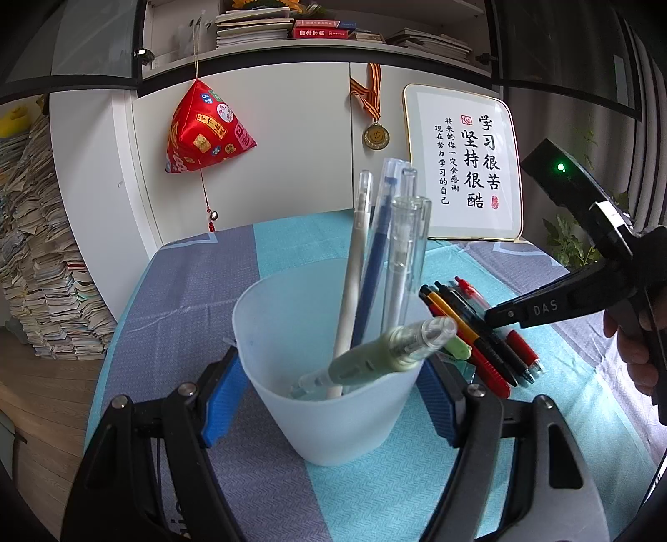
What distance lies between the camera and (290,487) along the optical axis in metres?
0.10

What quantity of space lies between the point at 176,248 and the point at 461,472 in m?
0.42

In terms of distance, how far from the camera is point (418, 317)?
3.75 inches

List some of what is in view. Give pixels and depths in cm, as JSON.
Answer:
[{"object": "cup", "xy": [340, 434], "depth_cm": 8.2}]

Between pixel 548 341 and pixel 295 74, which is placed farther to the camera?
pixel 295 74

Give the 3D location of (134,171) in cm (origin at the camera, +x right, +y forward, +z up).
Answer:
(-47.3, 42.7, 23.9)

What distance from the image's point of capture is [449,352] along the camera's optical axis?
0.17 m

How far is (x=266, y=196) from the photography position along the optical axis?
574 mm

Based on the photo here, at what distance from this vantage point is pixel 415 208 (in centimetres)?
7.7

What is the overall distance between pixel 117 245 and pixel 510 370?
2.447ft

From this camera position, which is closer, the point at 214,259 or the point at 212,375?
the point at 212,375

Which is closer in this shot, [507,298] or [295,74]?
[507,298]

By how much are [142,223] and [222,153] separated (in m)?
0.27

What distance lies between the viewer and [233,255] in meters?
0.32

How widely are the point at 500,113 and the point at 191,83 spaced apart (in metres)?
0.60

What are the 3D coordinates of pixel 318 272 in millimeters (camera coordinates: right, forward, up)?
(-8, 122, 0)

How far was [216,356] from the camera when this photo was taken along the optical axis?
0.598 ft

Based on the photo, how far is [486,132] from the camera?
29.8 cm
